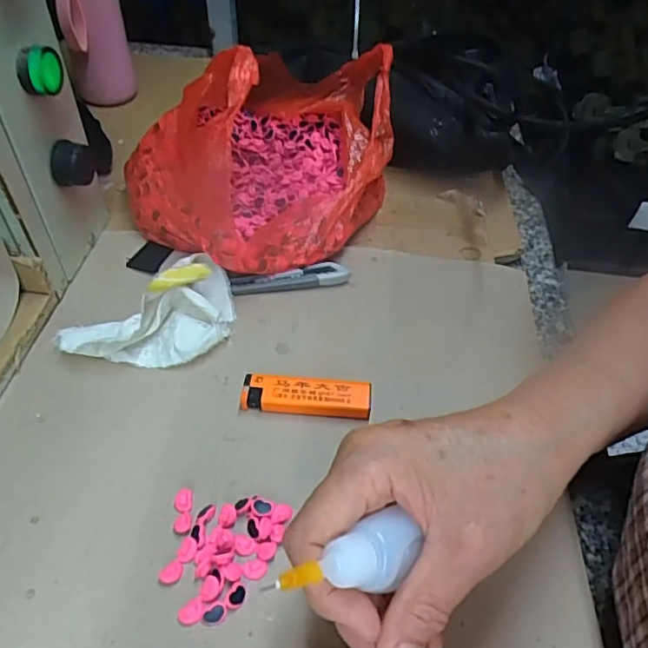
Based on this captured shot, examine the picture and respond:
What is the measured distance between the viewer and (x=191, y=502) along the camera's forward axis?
30.6 cm

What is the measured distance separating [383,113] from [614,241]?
4.437 ft

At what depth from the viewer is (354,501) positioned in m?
0.198

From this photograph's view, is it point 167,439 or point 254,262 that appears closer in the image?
point 167,439

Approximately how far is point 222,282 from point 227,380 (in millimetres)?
82

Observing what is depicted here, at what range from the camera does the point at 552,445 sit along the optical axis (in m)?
0.213

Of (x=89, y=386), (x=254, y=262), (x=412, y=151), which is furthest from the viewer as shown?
(x=412, y=151)

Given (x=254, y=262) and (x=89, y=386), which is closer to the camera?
(x=89, y=386)

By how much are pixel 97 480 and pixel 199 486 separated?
0.059 m

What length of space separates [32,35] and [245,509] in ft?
1.028

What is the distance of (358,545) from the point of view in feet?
0.635

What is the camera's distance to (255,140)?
1.680ft

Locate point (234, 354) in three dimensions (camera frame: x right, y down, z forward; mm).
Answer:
(-60, 21, 374)

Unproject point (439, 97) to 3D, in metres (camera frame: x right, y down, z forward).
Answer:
(0.107, -0.210, 0.510)

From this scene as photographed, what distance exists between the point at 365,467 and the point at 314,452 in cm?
13.3

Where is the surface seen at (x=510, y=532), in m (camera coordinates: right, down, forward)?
(0.068, 0.076, 0.200)

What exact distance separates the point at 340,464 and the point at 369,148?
29.5 centimetres

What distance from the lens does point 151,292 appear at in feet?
1.181

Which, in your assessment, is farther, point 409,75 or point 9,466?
point 409,75

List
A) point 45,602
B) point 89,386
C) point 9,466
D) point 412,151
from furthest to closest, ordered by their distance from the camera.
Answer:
1. point 412,151
2. point 89,386
3. point 9,466
4. point 45,602

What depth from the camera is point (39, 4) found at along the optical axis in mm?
344

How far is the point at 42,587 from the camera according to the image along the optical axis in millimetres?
277

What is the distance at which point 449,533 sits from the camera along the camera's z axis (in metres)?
0.200
